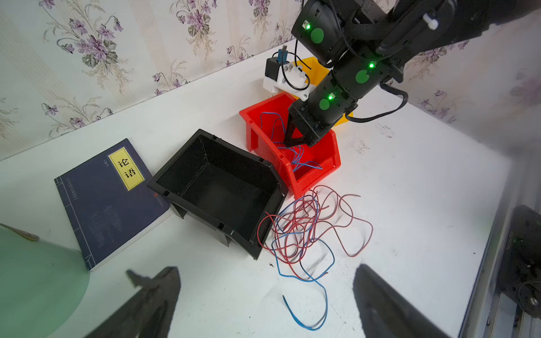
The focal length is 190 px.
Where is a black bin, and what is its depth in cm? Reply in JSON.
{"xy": [220, 182], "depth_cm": 35.9}
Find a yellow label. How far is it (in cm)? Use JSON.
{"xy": [126, 168], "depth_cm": 35.2}
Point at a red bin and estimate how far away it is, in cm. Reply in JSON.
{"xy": [299, 180], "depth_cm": 32.6}
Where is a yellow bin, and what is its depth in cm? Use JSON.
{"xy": [318, 72], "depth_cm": 47.8}
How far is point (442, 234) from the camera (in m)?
0.34
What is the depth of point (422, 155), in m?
0.44
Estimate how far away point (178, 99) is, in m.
0.48
